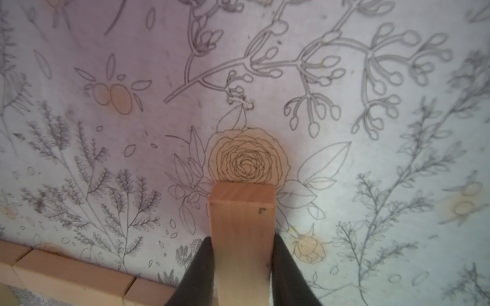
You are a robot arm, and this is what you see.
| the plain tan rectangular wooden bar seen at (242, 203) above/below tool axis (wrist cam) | 3.5 cm up |
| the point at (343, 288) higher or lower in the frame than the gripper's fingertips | lower |
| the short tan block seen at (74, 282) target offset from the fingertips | 12.3 cm to the left, 4.8 cm down, 0.8 cm forward |
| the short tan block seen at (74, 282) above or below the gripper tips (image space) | below |
